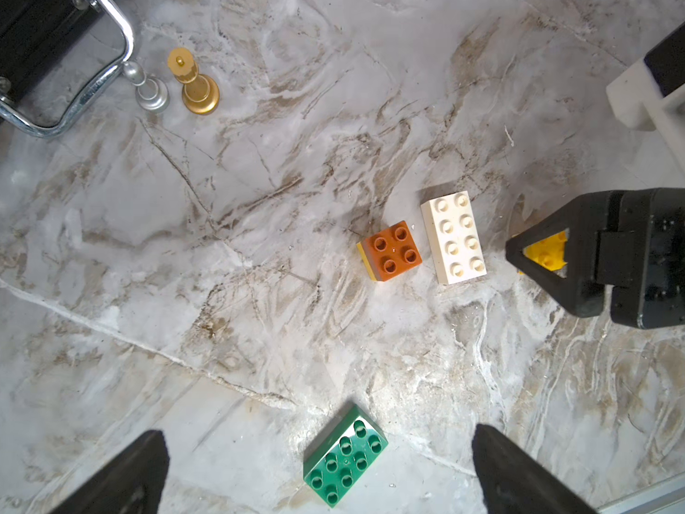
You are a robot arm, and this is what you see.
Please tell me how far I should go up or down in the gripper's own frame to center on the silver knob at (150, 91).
Up 9.3 centimeters.

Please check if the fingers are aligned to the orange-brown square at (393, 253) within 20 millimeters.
No.

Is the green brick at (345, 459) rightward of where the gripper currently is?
Yes.

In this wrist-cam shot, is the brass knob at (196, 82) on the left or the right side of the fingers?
Left.

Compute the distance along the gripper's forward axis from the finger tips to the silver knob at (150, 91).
20.9 centimeters.

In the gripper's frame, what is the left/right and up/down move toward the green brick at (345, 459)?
Right 2.0 centimeters, down 14.2 centimeters.

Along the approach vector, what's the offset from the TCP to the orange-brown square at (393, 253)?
14.0 centimeters.

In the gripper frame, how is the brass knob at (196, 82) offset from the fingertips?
Left 9.2 centimeters, up 9.9 centimeters, forward 20.3 centimeters.

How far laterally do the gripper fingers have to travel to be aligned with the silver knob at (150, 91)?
Left 13.0 centimeters.

